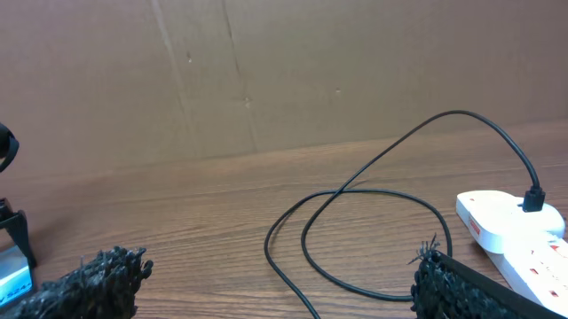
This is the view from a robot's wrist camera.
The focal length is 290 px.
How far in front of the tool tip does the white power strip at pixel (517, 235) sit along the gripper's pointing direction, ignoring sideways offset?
5.4 in.

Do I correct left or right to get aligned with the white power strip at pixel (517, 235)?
Right.

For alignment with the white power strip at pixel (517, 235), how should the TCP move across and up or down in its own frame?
Right: 8.4 in / down: 3.9 in.

